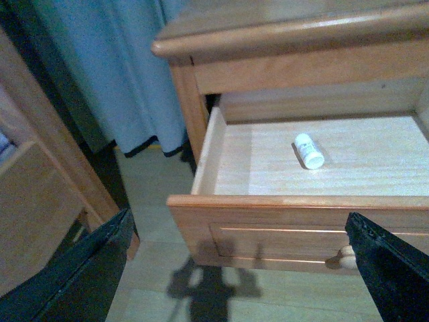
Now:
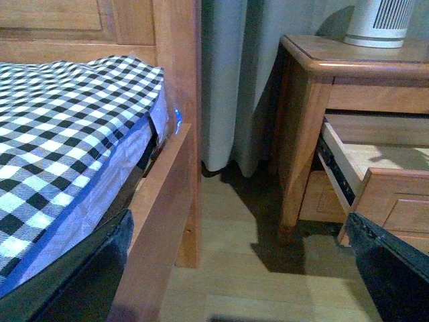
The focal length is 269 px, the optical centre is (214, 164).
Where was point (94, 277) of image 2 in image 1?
on the gripper
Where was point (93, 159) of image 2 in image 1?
out of view
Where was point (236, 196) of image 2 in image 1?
hidden
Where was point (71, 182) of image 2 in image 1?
out of view
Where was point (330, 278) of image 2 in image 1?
hidden
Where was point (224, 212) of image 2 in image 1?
hidden
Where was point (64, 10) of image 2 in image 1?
out of view
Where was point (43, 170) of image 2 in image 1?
out of view
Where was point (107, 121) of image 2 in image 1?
out of view
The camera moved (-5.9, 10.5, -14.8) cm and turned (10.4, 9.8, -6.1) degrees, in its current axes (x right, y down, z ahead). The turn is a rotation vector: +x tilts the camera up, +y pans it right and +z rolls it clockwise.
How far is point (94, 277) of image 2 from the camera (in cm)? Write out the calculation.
In image 1: it moves with the camera, so can't triangulate
Estimated depth ≈ 7.6 cm
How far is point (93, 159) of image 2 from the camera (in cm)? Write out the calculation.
In image 1: out of view, so can't triangulate
Estimated depth ≈ 22.1 cm
